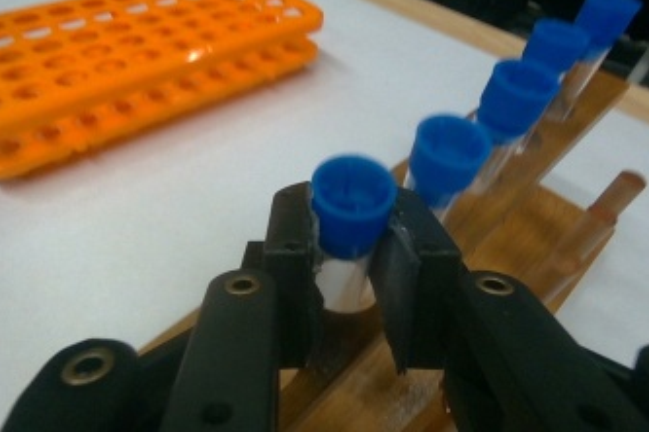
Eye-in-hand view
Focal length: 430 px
1. If the photo were rotated 180 degrees, would the blue-capped tube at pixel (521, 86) be to the right or left of the blue cap at pixel (351, 183)?
Left
2. With a horizontal ruler's zero at the left edge of the photo, which has the larger reading, the blue cap at pixel (351, 183) or the blue-capped tube?
The blue-capped tube
3. Were the photo reflected across its horizontal midline, where would the orange rack at pixel (57, 76) end up, right or left?
Left
